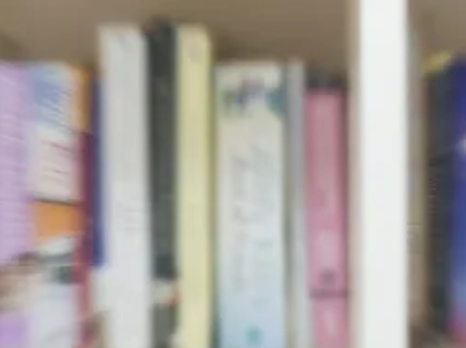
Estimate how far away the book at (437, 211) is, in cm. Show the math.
Endpoints: (439, 53), (435, 334)
Real size ≈ 21.4 cm
Size in pixels = √((439 − 435)² + (334 − 53)²) = 281 px
Focal length ≈ 1270 px
Depth = focal length × real size / size in pixels = 1270 × 21.4 / 281 = 96.7 cm
